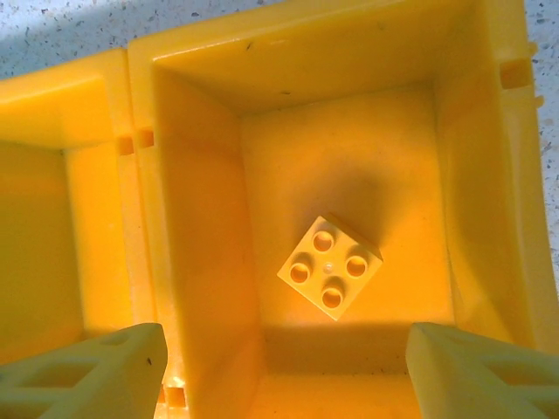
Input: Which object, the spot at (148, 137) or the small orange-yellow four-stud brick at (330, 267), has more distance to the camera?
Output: The small orange-yellow four-stud brick at (330, 267).
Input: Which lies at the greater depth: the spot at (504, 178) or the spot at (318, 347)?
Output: The spot at (318, 347).
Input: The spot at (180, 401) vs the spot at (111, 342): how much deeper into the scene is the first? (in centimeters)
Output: 3.8 cm.
